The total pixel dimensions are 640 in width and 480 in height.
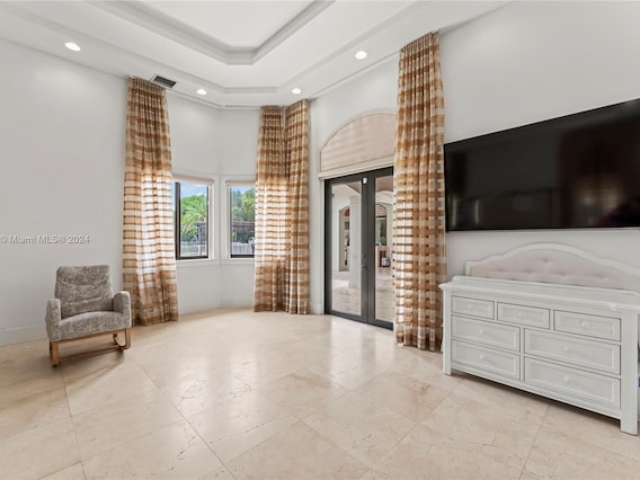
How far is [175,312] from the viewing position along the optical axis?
15.0ft

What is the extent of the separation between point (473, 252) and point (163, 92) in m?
4.82

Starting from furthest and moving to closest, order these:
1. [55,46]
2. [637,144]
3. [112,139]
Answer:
[112,139]
[55,46]
[637,144]

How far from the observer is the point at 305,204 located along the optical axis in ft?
16.7

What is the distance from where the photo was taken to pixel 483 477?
164cm

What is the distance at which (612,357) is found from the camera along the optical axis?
7.03 feet

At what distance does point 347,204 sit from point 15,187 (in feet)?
14.0

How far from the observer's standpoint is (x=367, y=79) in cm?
429

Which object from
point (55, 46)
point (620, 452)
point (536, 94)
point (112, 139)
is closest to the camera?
point (620, 452)

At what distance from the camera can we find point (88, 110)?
3.98 m

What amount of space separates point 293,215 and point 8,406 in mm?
3856

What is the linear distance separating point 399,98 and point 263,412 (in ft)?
11.7

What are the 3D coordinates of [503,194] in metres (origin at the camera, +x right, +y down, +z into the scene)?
(1.74, -0.43, 3.01)

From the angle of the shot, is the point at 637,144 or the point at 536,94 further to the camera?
the point at 536,94

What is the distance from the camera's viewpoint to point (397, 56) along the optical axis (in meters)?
3.91

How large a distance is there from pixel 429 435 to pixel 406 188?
247cm

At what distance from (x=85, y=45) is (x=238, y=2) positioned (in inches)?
76.0

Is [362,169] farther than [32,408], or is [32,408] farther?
[362,169]

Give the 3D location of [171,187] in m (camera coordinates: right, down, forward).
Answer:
(-2.38, -0.84, 4.78)

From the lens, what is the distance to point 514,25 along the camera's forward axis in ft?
9.92

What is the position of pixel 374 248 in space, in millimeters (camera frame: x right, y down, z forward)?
(767, 122, 4396)

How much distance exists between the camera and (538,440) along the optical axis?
6.45ft

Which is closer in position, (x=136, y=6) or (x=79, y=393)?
(x=79, y=393)
